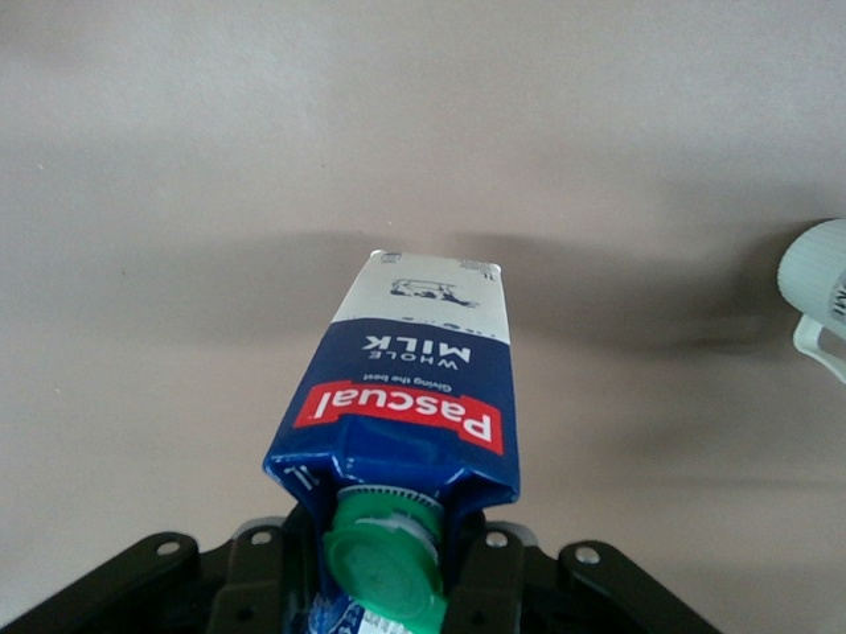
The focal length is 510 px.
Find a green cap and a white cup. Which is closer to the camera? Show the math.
Green cap: pixel (384, 538), depth ≈ 11.3 cm
White cup: pixel (812, 270), depth ≈ 36.2 cm
Compare the depths: 11.3 < 36.2
Closer: green cap
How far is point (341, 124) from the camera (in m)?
0.385
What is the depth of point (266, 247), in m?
0.426
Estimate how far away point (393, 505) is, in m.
0.117
